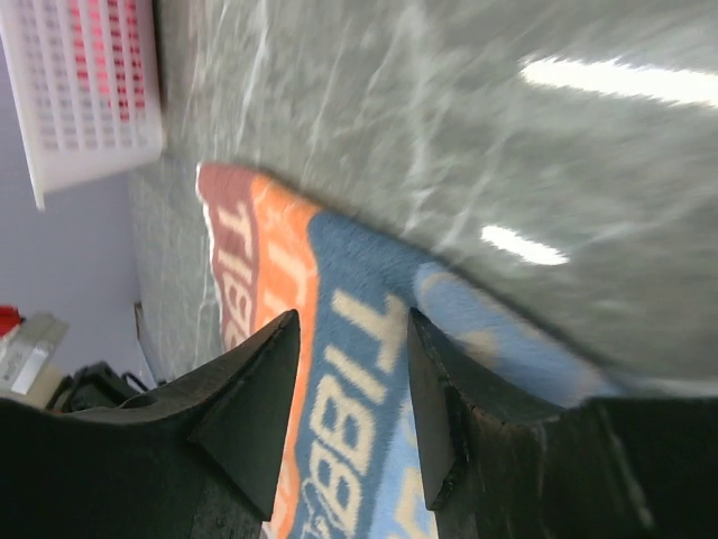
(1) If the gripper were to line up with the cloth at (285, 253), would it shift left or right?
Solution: Left.
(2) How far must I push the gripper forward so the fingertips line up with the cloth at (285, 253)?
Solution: 5.8 cm.
